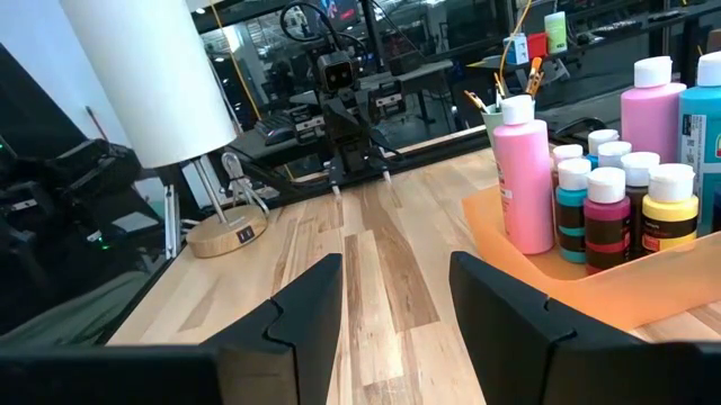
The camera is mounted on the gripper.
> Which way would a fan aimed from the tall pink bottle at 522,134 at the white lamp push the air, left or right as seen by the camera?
Left
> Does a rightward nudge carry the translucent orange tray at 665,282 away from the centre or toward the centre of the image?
Away from the centre
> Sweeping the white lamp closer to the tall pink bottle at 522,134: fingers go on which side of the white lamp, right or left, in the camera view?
Left
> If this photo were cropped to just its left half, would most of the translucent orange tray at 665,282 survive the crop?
No
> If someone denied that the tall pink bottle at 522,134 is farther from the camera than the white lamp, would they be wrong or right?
Right
